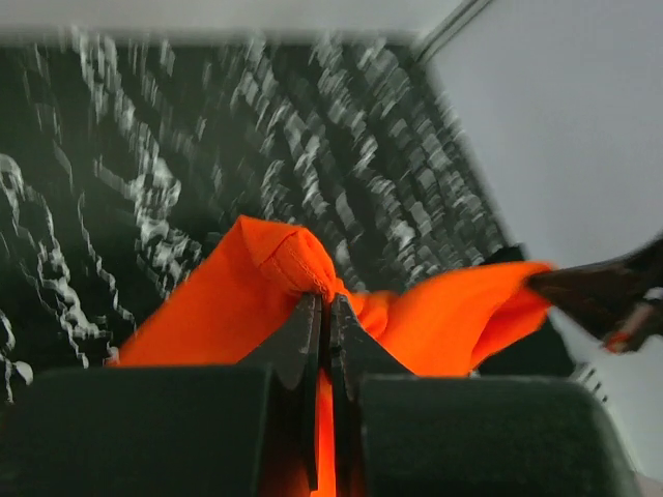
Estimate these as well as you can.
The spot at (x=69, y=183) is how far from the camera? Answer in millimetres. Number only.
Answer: 417
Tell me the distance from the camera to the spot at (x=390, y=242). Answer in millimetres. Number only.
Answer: 626
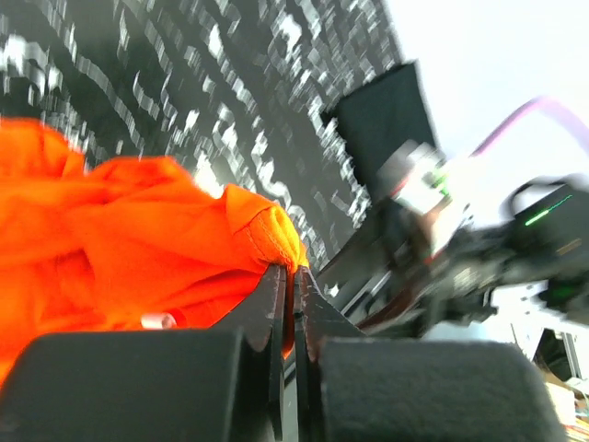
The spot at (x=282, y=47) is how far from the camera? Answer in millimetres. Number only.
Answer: 464
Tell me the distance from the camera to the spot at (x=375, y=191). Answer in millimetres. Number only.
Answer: 565
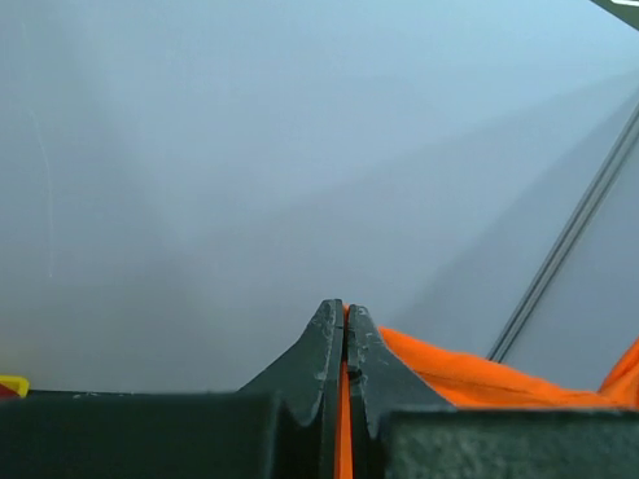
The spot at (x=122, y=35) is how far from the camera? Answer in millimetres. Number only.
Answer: 659
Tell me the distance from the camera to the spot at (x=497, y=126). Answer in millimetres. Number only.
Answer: 904
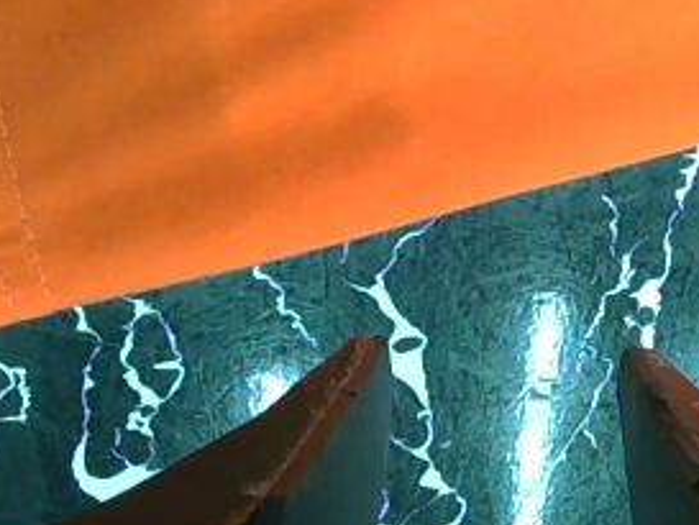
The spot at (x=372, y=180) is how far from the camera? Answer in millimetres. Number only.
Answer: 193
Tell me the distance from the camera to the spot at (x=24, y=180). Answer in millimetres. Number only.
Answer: 168
